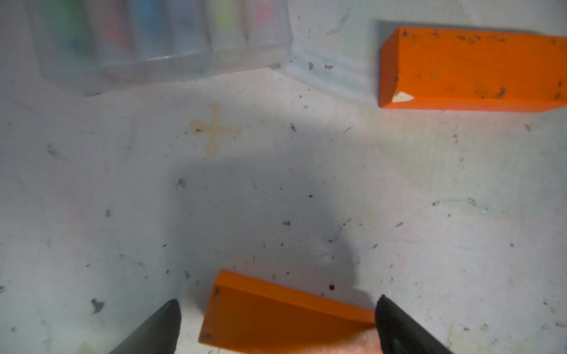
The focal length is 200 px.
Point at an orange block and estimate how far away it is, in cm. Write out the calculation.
Position in the image: (262, 317)
Opposite edges: (207, 305), (341, 341)
Apparent span = sqrt((341 - 207)^2 + (341 - 305)^2) = 139 px
Actual span: about 6.4 cm
Depth = focal length * actual span / apparent span = 200 * 6.4 / 139 = 9.2 cm
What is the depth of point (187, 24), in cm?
8.1
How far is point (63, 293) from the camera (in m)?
0.10
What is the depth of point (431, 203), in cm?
10.5
